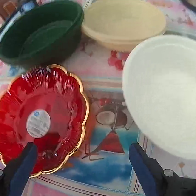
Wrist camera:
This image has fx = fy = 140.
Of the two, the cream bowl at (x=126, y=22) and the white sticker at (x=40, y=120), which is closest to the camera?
the white sticker

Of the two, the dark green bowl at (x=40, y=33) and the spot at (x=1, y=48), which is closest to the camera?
the spot at (x=1, y=48)

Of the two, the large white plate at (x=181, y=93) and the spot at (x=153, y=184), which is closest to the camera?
the spot at (x=153, y=184)

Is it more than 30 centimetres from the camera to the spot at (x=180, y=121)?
no

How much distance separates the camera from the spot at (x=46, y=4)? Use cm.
26.9 centimetres

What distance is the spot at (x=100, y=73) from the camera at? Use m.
0.240 metres

